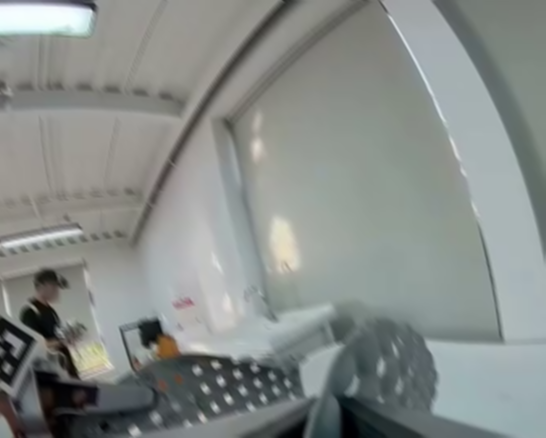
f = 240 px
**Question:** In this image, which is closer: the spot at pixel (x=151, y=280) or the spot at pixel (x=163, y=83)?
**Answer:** spot at pixel (x=163, y=83)

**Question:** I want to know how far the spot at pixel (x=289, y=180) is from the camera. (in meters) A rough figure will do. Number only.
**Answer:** 1.7

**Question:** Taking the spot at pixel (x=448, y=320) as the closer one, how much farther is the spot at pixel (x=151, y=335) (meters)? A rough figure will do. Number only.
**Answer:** 3.1

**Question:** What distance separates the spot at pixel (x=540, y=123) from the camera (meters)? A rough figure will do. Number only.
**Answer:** 0.6

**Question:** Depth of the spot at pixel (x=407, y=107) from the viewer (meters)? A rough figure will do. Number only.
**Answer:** 1.1

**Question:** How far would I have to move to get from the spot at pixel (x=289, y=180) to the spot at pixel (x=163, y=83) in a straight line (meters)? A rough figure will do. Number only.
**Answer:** 1.5

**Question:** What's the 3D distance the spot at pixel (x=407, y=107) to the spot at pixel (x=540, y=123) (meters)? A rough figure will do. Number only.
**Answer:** 0.6

